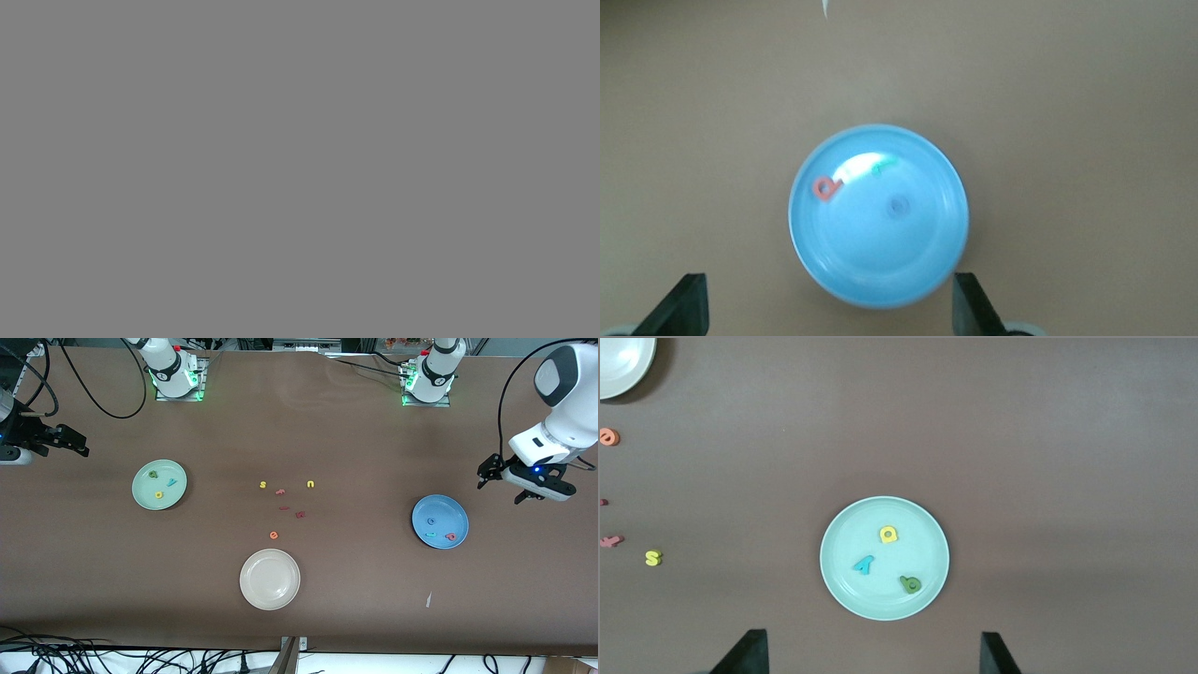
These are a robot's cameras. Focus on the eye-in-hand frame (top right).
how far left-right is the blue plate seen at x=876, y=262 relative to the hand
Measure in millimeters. 31 millimeters right
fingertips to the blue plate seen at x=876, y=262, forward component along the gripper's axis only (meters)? approximately 0.297 meters
